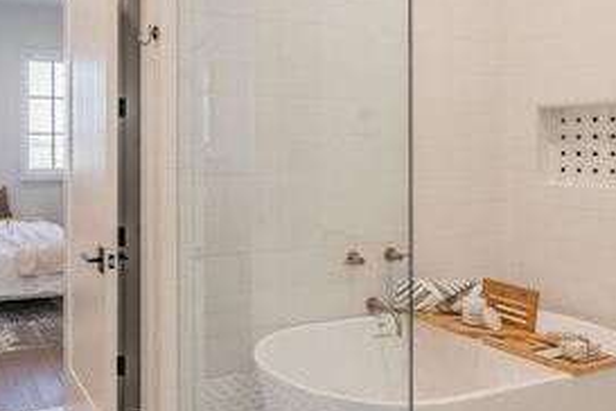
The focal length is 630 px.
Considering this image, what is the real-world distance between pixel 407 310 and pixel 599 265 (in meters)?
1.70

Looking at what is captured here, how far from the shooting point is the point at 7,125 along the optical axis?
242 inches

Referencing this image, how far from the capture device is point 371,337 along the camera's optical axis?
184 cm

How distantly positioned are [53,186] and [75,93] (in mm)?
4238

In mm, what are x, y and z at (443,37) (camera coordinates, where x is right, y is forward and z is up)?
(601, 2983, 790)

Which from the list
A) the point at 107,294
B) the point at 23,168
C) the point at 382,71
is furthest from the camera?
the point at 23,168

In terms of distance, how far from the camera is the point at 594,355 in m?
2.35

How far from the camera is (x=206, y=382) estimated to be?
7.11 ft

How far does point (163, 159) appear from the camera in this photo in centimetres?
214

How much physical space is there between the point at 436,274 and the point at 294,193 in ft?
4.41

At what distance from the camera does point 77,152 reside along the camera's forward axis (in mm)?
2625

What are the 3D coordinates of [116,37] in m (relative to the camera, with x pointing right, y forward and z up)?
(-0.70, 2.14, 0.61)

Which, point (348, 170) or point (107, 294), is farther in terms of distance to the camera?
point (107, 294)

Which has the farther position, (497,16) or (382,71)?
(497,16)

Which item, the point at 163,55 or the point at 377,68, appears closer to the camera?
the point at 377,68

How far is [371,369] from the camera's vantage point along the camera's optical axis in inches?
73.7

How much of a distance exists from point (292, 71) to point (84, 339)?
1.50m

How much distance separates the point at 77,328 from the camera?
2.68 meters

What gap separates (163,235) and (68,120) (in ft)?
3.06

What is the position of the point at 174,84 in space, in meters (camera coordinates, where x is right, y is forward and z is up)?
(-0.48, 2.15, 0.43)

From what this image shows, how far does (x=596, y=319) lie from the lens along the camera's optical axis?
288cm

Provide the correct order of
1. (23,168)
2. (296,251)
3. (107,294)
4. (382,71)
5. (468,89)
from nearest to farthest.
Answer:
(382,71) → (296,251) → (107,294) → (468,89) → (23,168)

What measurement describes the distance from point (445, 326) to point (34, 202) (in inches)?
199
